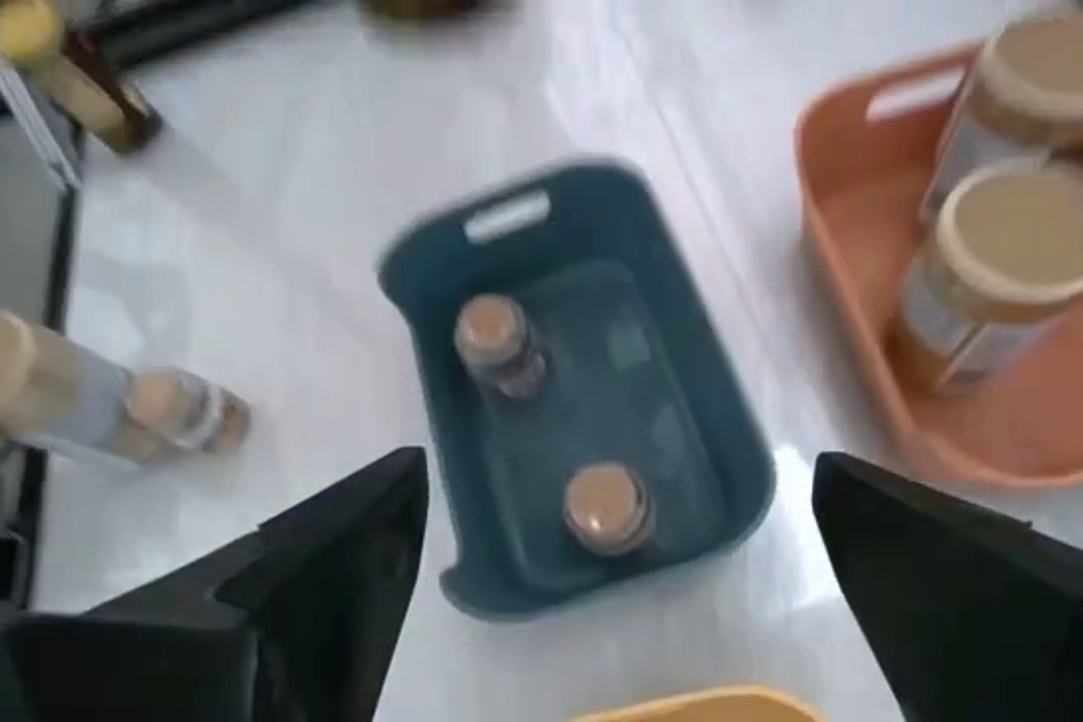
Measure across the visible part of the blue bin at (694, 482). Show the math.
Actual size ≈ 20.7 cm
Opposite edges: (493, 192), (626, 578)
Size in the image = √((626 - 493)² + (578 - 192)²) = 408 px
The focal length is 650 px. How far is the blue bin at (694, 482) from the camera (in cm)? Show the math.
Depth = focal length · actual size / size in the image = 650 · 20.7 / 408 = 33.0 cm
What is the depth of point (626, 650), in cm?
31.4
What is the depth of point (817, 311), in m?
0.363
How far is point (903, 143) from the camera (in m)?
0.355
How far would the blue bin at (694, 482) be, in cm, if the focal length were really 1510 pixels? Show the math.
Depth = focal length · actual size / size in the image = 1510 · 20.7 / 408 = 76.6 cm
